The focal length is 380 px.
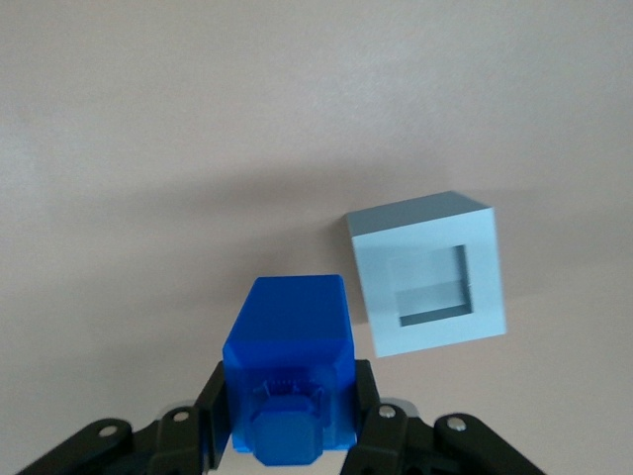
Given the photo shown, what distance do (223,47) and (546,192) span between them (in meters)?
0.283

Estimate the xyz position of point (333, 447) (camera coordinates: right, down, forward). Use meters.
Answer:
(0.005, 0.075, 0.135)

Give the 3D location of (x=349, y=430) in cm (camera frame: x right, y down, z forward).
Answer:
(1.0, 6.9, 13.5)

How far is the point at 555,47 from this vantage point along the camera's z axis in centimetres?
28.5

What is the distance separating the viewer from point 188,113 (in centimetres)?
30.1

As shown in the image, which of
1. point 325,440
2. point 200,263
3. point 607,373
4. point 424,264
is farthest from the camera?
point 607,373

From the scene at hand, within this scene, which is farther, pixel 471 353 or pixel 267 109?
pixel 471 353

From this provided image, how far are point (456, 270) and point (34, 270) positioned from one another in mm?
357

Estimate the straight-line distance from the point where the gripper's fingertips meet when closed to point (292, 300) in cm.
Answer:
3.1

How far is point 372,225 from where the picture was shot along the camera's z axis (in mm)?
264

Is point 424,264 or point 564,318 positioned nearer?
point 424,264

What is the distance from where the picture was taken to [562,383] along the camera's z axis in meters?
0.361

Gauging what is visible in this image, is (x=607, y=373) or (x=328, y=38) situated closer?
(x=328, y=38)

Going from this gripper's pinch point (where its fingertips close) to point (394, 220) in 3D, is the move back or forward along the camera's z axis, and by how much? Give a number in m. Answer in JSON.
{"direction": "forward", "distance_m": 0.108}

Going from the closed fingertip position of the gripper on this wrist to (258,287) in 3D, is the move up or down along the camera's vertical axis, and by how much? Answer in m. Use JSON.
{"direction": "up", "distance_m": 0.029}

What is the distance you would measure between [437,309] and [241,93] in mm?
220

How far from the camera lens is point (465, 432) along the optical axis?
0.094 metres

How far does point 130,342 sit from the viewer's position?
1.164ft

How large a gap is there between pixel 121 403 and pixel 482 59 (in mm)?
446

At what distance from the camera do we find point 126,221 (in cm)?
32.4

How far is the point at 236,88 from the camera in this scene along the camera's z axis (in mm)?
296

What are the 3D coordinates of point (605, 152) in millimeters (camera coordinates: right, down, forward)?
(230, -69, 305)

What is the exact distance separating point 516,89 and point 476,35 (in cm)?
5.2

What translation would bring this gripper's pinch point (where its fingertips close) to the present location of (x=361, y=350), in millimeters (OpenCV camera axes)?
(48, 52, 199)

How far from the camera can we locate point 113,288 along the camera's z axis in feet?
1.117

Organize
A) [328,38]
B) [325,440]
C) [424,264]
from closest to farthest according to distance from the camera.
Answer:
[325,440] → [424,264] → [328,38]

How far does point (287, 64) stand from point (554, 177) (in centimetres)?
23.3
